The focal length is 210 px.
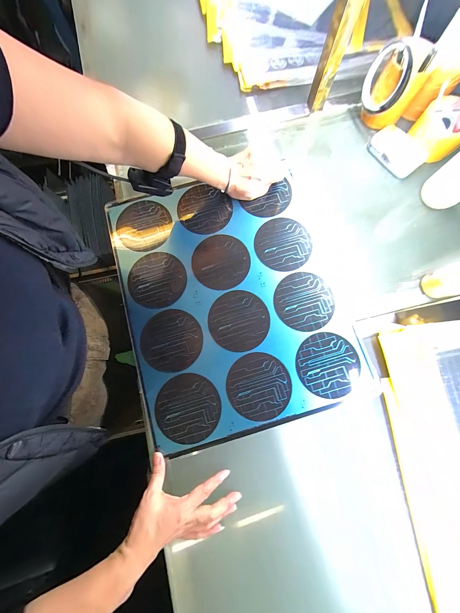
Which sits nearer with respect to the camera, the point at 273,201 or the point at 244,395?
the point at 244,395

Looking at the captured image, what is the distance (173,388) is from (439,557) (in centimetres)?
51.3

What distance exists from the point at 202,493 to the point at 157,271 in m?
0.385

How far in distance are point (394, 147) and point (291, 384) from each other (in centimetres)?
53.0

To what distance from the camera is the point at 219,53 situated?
508 mm

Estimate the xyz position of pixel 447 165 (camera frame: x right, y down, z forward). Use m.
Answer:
(0.399, -0.258, 0.392)

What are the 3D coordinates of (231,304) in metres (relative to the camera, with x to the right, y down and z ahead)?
(0.004, -0.004, 0.410)

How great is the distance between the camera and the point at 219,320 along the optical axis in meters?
0.404

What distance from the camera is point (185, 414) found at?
37.5cm

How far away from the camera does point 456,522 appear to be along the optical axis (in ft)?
1.147

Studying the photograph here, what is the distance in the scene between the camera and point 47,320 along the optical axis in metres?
0.204

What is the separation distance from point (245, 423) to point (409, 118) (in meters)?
0.714

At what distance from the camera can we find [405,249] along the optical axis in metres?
0.466

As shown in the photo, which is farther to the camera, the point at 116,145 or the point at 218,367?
the point at 218,367

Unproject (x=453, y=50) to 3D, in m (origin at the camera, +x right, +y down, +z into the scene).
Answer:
(0.410, -0.470, 0.392)

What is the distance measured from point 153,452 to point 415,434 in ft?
1.498

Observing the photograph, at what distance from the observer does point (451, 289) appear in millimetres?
373

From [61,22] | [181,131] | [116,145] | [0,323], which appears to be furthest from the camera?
[61,22]

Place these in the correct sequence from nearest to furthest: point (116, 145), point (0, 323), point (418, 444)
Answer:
point (0, 323)
point (116, 145)
point (418, 444)

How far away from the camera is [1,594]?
0.230 meters

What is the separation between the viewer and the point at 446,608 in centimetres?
33.0

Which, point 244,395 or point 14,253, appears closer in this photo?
point 14,253

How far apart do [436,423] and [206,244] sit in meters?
0.526
